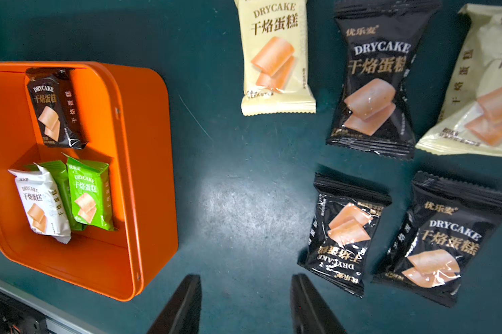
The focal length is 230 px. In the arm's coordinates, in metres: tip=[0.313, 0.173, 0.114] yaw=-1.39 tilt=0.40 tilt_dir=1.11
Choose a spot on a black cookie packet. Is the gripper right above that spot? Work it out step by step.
Black cookie packet: pixel (456, 211)
Where the gripper would land: (283, 198)
Offset right in the picture ≈ 0.110 m
Offset up in the picture ≈ 0.011 m (as if seen from straight overhead; perspective puts the point's pixel below the landing spot)
Picture right, in the arm's axes = (cos(yaw), sin(yaw)) = (cos(-1.39), sin(-1.39)) = (0.180, -0.984)
Picture up, in the arm's axes = (-sin(yaw), cos(yaw)) = (0.984, 0.180)
Move = offset right × picture right + offset up × picture up = 0.110 × (0.180, -0.984) + 0.011 × (0.984, 0.180) = (0.031, -0.106) m
New position = tip + move = (0.313, 0.173) + (0.031, -0.106) = (0.344, 0.067) m
Length of the move = √(0.031² + (-0.106)²) = 0.110 m
Lined up (within 0.02 m)? 0.110 ≥ 0.02, so no
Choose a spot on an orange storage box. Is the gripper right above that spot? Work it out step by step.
Orange storage box: pixel (110, 262)
Where the gripper would land: (283, 198)
Offset right in the picture ≈ -0.177 m
Offset up in the picture ≈ -0.083 m
Picture right, in the arm's axes = (cos(yaw), sin(yaw)) = (cos(-1.39), sin(-1.39)) = (0.180, -0.984)
Picture up, in the arm's axes = (-sin(yaw), cos(yaw)) = (0.984, 0.180)
Move = offset right × picture right + offset up × picture up = -0.177 × (0.180, -0.984) + (-0.083) × (0.984, 0.180) = (-0.114, 0.159) m
New position = tip + move = (0.313, 0.173) + (-0.114, 0.159) = (0.199, 0.332) m
Length of the move = √((-0.114)² + 0.159²) = 0.196 m
Lined up (within 0.02 m)? 0.196 ≥ 0.02, so no
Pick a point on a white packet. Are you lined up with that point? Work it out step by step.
White packet: pixel (36, 186)
Where the gripper would land: (283, 198)
Offset right in the picture ≈ -0.251 m
Offset up in the picture ≈ -0.007 m (as if seen from straight overhead; perspective puts the point's pixel above the landing spot)
Picture right, in the arm's axes = (cos(yaw), sin(yaw)) = (cos(-1.39), sin(-1.39)) = (0.180, -0.984)
Picture up, in the arm's axes = (-sin(yaw), cos(yaw)) = (0.984, 0.180)
Move = offset right × picture right + offset up × picture up = -0.251 × (0.180, -0.984) + (-0.007) × (0.984, 0.180) = (-0.052, 0.246) m
New position = tip + move = (0.313, 0.173) + (-0.052, 0.246) = (0.261, 0.419) m
Length of the move = √((-0.052)² + 0.246²) = 0.251 m
Lined up (within 0.02 m)? 0.251 ≥ 0.02, so no
